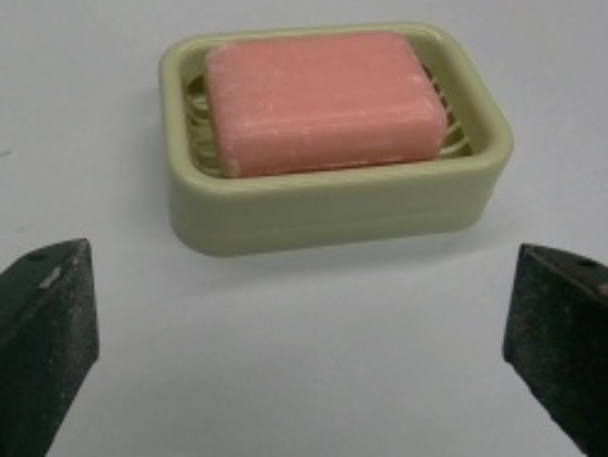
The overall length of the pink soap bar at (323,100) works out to 73 mm.
